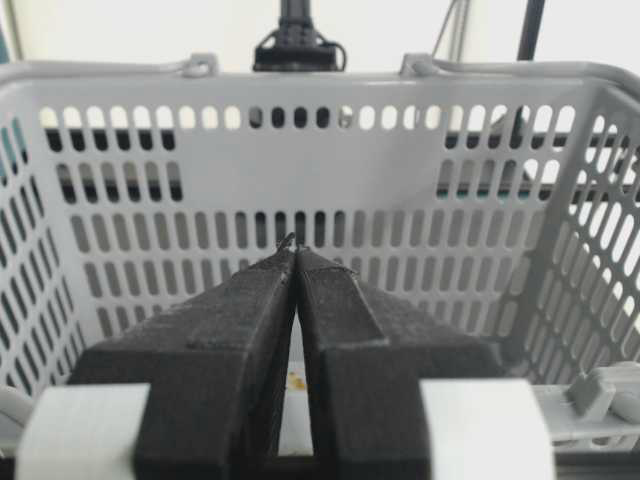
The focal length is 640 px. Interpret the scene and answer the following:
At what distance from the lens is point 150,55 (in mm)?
996

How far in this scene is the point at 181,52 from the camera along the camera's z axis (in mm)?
994

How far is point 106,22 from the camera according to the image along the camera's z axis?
38.19 inches

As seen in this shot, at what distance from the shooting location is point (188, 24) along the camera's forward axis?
3.185 feet

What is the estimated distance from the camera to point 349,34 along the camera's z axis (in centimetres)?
98.8

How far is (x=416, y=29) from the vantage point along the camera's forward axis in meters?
0.99

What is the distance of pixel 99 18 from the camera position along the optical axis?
966 millimetres

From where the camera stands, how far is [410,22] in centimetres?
98.7

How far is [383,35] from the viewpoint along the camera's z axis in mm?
993
